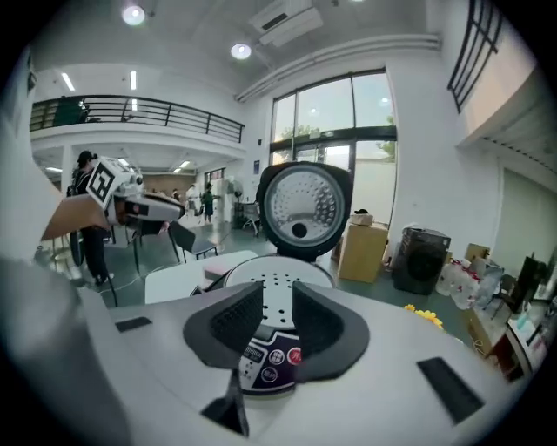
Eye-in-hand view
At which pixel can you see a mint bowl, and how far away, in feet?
I can't answer that: there isn't a mint bowl in the photo.
